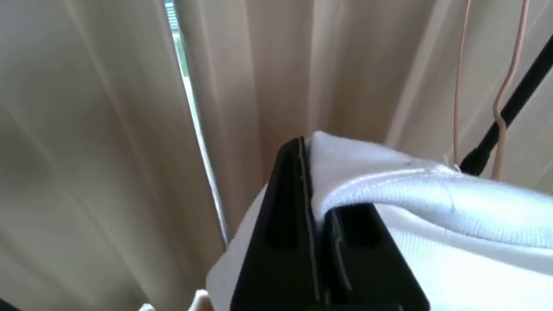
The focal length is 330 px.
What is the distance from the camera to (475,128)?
739mm

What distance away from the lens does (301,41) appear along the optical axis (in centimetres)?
49.7

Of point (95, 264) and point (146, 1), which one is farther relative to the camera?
point (95, 264)

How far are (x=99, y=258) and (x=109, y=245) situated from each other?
0.194 feet

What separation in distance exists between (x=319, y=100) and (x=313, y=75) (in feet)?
0.193

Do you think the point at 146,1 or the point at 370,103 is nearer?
the point at 146,1

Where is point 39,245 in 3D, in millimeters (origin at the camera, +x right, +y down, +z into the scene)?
(-455, 174, 634)

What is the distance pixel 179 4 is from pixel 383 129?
1.537 ft

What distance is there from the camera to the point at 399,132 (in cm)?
71.7

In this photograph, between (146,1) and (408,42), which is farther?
(408,42)

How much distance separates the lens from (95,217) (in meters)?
0.642

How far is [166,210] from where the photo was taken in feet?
2.398

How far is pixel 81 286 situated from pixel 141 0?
0.714 metres

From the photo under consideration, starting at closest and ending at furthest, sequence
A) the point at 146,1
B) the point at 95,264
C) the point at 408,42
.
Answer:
the point at 146,1 < the point at 408,42 < the point at 95,264

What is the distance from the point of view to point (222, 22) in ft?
1.439

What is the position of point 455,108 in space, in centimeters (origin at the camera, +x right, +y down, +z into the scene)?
(37.1, -9.8, 67.3)

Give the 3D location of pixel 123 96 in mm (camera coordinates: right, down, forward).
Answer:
(-229, -89, 501)

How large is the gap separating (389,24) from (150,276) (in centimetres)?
81.8

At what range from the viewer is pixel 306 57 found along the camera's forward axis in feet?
1.695

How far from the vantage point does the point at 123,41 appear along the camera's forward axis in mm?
434

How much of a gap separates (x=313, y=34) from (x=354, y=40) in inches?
2.93

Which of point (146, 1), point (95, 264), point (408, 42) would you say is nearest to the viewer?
point (146, 1)

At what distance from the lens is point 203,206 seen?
0.716m
